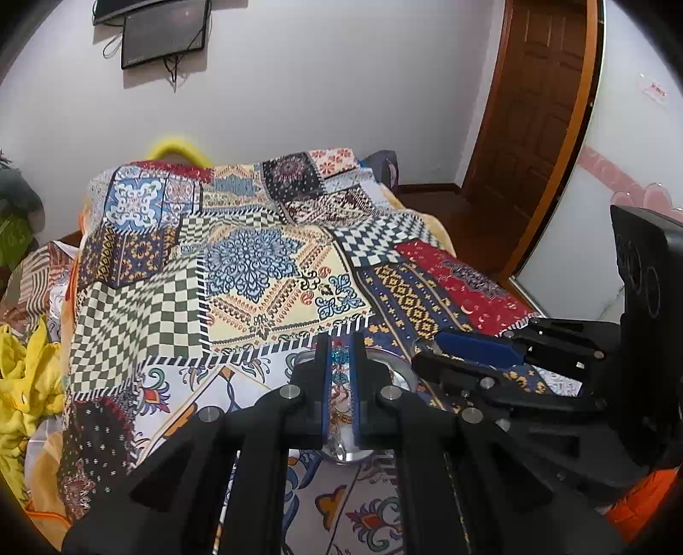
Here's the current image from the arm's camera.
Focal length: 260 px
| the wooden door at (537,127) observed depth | 1.166 metres |
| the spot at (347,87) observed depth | 1.158 metres |
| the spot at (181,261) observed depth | 0.301 metres |
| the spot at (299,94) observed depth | 1.091 metres |
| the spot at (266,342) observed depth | 0.237 metres |
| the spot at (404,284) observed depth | 0.308 metres |
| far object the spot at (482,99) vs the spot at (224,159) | the spot at (482,99) |
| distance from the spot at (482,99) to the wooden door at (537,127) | 0.527 metres |
